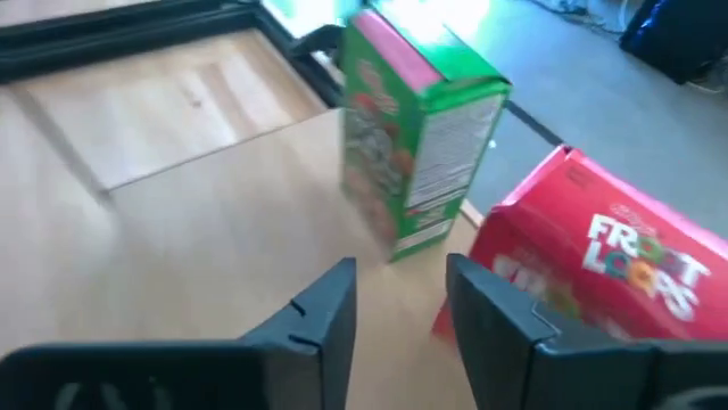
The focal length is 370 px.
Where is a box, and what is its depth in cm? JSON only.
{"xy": [425, 95], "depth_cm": 13.4}
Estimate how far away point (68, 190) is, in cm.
29.4
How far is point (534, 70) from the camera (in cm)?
206.1
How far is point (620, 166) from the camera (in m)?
1.634
